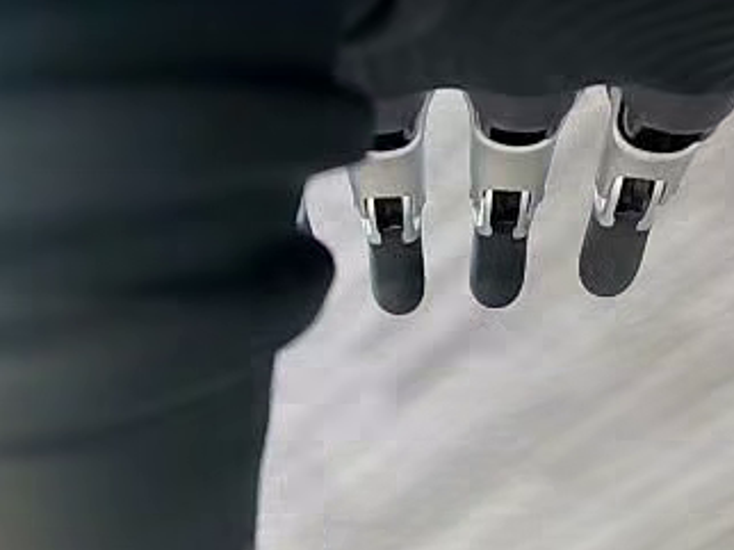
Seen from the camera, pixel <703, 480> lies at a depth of 52.3 centimeters.
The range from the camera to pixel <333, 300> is 77.8 centimeters.
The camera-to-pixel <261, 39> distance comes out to 4.9 centimeters.
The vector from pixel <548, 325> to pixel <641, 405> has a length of 11.2 centimeters.
